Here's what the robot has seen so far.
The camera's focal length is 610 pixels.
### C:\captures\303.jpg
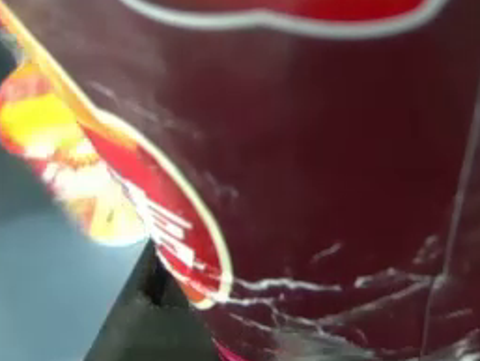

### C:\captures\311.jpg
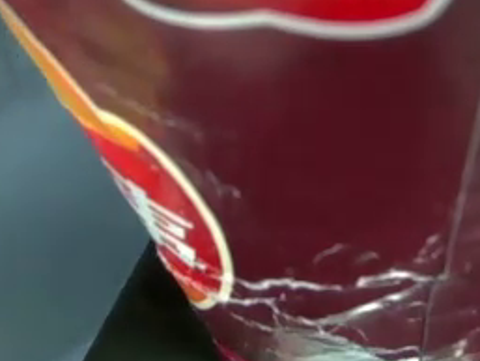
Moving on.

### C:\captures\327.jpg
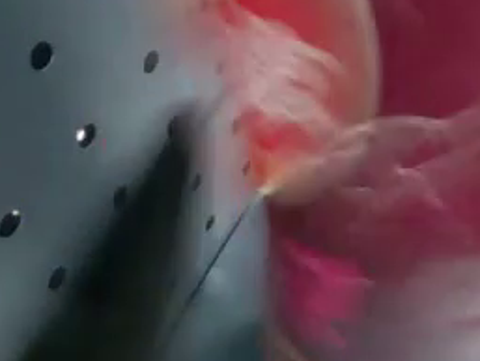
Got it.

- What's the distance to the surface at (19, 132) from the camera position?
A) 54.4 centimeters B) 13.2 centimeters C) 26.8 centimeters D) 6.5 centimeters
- B)
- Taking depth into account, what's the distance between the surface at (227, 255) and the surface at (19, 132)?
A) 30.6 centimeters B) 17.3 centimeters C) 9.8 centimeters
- C)
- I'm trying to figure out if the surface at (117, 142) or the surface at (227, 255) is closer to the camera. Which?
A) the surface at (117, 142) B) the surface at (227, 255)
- A)
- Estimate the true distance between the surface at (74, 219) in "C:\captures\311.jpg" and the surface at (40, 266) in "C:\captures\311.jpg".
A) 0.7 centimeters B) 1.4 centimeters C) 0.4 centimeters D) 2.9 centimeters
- D)
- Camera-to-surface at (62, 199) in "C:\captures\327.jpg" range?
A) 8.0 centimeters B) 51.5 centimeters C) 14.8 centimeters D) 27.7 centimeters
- C)
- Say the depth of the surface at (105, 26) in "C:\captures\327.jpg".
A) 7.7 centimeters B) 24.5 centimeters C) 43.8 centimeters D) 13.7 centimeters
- D)
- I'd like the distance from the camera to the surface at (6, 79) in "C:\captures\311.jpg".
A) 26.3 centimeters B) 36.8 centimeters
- B)
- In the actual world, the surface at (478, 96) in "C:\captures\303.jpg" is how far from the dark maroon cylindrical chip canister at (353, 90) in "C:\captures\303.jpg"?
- 0.8 centimeters
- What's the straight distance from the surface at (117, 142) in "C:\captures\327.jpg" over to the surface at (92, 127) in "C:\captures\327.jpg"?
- 1.0 centimeters
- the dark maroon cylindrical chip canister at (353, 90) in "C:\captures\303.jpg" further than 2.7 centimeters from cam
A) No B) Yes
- B)
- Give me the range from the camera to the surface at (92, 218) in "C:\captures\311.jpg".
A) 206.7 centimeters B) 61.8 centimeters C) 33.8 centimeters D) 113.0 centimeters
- C)
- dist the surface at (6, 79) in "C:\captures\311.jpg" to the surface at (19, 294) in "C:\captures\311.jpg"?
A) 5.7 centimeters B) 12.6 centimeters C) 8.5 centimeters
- B)
